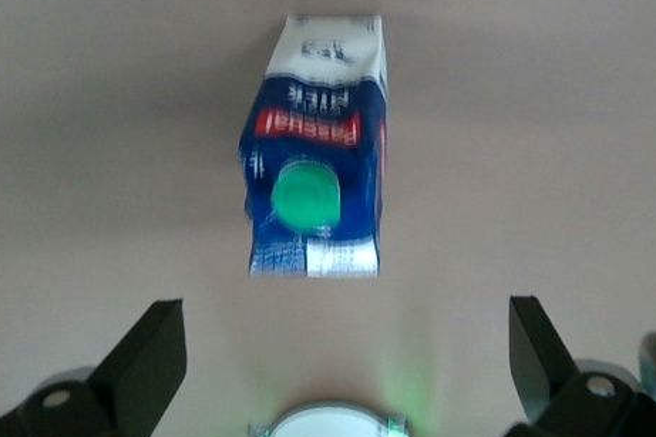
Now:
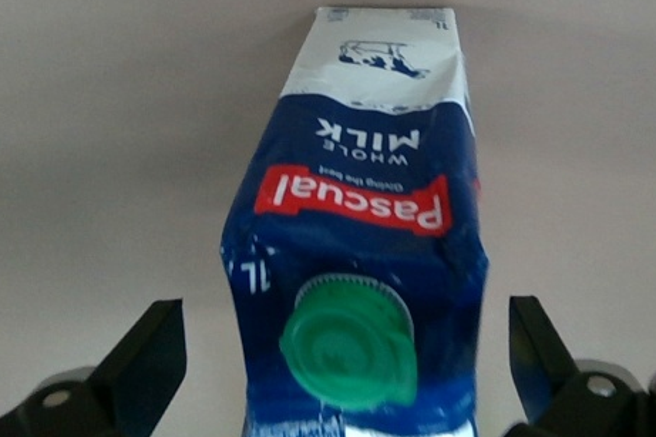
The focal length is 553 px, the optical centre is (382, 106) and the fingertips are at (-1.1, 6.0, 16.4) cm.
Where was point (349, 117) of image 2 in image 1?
[307, 86]
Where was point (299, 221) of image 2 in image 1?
[280, 140]
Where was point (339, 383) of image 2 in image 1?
[301, 215]
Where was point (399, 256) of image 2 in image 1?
[333, 153]
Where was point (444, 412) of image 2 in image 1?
[358, 232]
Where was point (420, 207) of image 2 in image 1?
[345, 130]
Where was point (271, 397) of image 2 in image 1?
[265, 232]
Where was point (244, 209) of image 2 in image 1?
[249, 133]
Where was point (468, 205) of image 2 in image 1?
[371, 128]
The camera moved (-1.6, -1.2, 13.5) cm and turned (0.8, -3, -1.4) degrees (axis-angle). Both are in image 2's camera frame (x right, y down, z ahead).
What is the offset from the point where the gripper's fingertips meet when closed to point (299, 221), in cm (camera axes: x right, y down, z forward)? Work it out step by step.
Same point in image 1: (280, 140)
Lens distortion: small
Corrected for the turn = (280, 140) rotated by (-0.8, 3, 1.4) degrees = (309, 145)
Shift in y = 145 - 221 = -76 px
Pixels from centre = 145 - 106 = 39 px
Depth = (focal length * move down - pixels from centre * move ahead) / shift = (553 * (-1.2) - 39 * 13.5) / (-76) = (-663.6 - 526.5) / (-76) = -1190.1 / (-76) = 15.7 cm
Right of the camera = (x - centre x) * depth / focal length = (299 - 382) * 15.7 / 553 = -2.4 cm
Down from the camera = (y - centre y) * depth / focal length = (221 - 106) * 15.7 / 553 = 3.3 cm
Offset = (right, down, depth) - fingertips = (-2.4, 3.3, 15.7) - (-1.1, 6.0, 16.4) = (-1.3, -2.7, -0.7) cm
Between the fingers? no
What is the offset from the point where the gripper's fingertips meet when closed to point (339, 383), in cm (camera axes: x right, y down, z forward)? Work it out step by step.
Same point in image 1: (301, 215)
Lens distortion: small
Corrected for the turn = (301, 215) rotated by (-0.8, 3, 1.4) degrees = (327, 221)
Shift in y = 221 - 383 = -162 px
Pixels from centre = 221 - 106 = 115 px
Depth = (focal length * move down - pixels from centre * move ahead) / shift = (553 * (-1.2) - 115 * 13.5) / (-162) = (-663.6 - 1552.5) / (-162) = -2216.1 / (-162) = 13.7 cm
Right of the camera = (x - centre x) * depth / focal length = (339 - 382) * 13.7 / 553 = -1.1 cm
Down from the camera = (y - centre y) * depth / focal length = (383 - 106) * 13.7 / 553 = 6.9 cm
Offset = (right, down, depth) - fingertips = (-1.1, 6.9, 13.7) - (-1.1, 6.0, 16.4) = (0.0, 0.9, -2.7) cm
Between the fingers? maybe
